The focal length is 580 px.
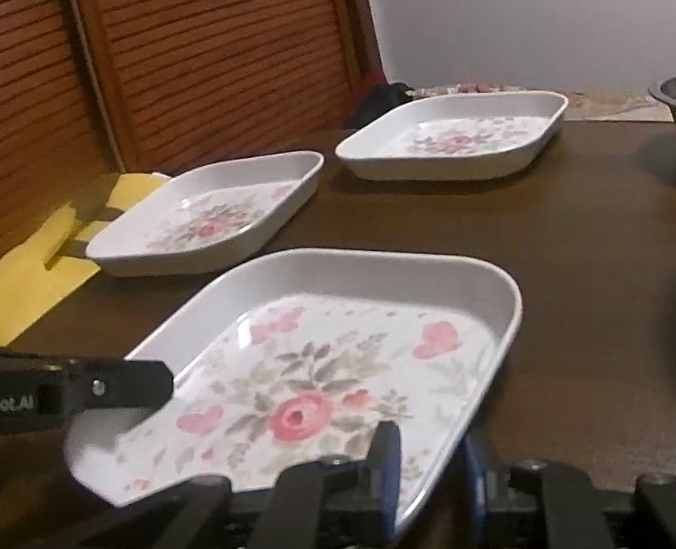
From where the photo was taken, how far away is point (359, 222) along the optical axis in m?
0.337

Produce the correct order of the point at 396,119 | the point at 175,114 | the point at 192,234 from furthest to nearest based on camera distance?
the point at 175,114 > the point at 396,119 > the point at 192,234

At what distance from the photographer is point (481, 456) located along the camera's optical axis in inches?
4.30

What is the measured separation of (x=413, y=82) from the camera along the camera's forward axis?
7.756 ft

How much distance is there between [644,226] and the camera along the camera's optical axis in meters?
0.251

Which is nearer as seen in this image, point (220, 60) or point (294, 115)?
point (220, 60)

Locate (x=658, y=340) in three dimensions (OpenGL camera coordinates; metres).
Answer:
(0.111, -0.023, -0.181)

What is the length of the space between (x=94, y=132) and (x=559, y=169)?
2.556ft

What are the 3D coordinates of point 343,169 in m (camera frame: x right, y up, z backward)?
(0.003, 0.079, -0.434)

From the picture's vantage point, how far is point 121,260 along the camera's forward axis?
1.110 ft

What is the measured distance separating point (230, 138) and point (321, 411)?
3.222ft

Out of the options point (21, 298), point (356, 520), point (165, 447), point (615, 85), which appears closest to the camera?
point (356, 520)

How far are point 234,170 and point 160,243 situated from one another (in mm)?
93

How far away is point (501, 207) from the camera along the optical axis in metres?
0.307

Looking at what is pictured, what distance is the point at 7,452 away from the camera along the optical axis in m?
0.222

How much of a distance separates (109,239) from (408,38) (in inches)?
84.73

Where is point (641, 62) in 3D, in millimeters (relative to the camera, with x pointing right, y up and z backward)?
(1058, 783, -1790)

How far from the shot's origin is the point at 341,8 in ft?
4.308

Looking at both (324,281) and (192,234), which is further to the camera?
(192,234)

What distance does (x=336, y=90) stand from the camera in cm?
135.6

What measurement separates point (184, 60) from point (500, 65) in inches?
59.62

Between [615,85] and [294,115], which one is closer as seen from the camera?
[294,115]

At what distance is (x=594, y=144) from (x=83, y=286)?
0.359 m
